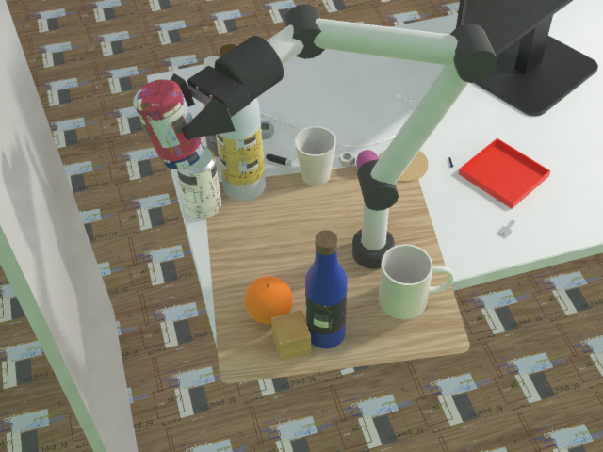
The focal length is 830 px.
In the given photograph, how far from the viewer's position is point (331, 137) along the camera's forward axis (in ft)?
4.771

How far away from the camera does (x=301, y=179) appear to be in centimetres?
150.0

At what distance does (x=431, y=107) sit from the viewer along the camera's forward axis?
3.708 feet

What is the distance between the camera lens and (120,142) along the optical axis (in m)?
2.676

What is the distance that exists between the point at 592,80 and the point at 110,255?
138.8cm

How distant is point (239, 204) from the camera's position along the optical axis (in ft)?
4.804

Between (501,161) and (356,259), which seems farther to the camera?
(501,161)

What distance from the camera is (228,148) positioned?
1374 millimetres

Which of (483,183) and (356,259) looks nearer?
(356,259)

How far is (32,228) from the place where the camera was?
1.190 metres

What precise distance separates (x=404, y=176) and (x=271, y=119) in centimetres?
28.8

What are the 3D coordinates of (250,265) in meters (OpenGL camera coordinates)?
(-0.085, -0.065, -1.379)

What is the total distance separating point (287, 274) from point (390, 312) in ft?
0.597

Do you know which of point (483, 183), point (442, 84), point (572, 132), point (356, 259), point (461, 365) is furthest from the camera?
point (461, 365)

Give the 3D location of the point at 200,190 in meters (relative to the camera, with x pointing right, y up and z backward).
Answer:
(-0.168, 0.059, -1.384)

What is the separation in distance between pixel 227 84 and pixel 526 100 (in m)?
0.730

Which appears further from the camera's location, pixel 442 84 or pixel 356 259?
pixel 356 259

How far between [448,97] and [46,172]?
2.510 ft

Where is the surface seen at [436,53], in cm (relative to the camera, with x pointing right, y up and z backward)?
(17.6, 22.5, -108.7)

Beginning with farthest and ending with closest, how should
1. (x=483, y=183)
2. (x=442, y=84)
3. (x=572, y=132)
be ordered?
(x=572, y=132), (x=483, y=183), (x=442, y=84)

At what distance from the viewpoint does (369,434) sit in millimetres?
2016

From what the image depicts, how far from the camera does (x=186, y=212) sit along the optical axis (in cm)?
144.9

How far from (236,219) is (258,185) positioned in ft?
0.237
